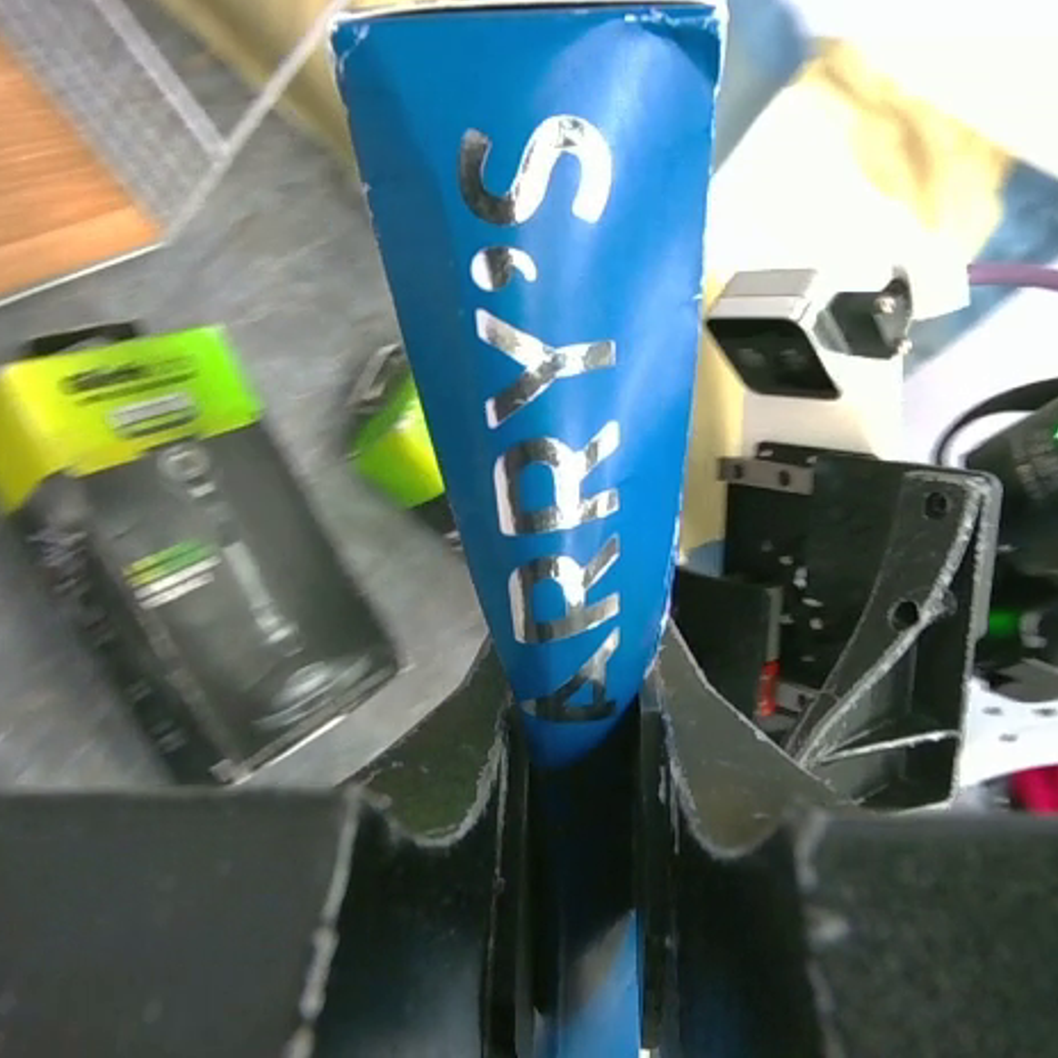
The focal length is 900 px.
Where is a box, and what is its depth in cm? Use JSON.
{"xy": [119, 443], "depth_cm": 35.5}
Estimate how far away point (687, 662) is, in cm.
11.4
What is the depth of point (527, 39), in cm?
6.8
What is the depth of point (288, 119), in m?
0.568
